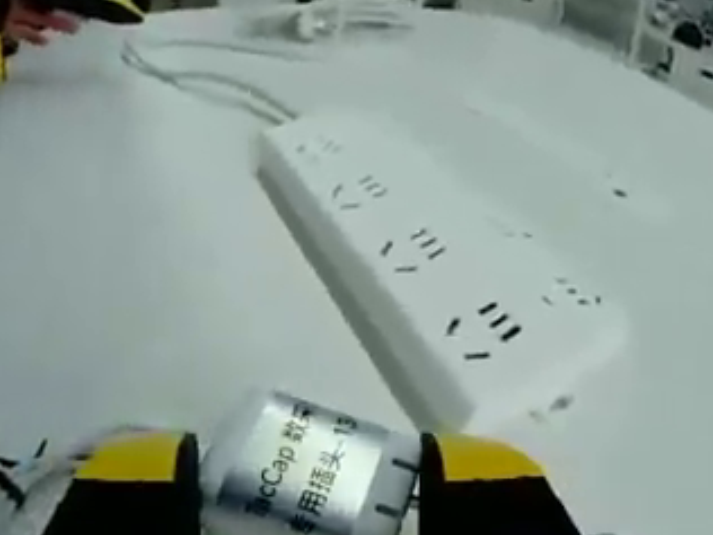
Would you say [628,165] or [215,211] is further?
[628,165]

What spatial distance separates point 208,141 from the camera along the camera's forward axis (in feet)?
1.03

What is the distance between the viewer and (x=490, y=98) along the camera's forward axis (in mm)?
460

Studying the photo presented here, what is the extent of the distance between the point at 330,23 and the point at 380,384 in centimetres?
51.9

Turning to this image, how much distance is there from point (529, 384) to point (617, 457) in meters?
0.06

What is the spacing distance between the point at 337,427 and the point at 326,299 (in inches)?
3.87

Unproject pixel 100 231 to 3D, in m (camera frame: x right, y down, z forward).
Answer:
(-0.131, -0.017, 0.220)

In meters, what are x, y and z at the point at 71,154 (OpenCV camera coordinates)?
(-0.194, -0.075, 0.278)

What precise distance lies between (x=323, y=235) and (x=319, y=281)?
0.02 metres

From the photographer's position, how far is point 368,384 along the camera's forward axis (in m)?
0.17

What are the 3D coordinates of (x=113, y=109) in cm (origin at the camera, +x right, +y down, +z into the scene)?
(-19.9, -12.9, 34.3)

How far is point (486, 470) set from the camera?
0.10 metres

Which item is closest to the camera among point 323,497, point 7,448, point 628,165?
point 323,497

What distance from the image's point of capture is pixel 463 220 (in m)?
0.20

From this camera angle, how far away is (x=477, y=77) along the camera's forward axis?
0.51 metres

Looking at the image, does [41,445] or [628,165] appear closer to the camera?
[41,445]

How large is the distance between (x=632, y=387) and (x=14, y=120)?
467mm

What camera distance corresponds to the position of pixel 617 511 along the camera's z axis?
0.14m

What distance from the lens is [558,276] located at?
0.590 ft

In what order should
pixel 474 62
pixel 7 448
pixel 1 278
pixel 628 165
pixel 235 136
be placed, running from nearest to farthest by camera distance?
pixel 7 448, pixel 1 278, pixel 235 136, pixel 628 165, pixel 474 62

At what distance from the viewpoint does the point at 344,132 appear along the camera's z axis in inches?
10.18

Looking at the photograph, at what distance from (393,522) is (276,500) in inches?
1.10

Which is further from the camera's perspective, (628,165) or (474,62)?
(474,62)
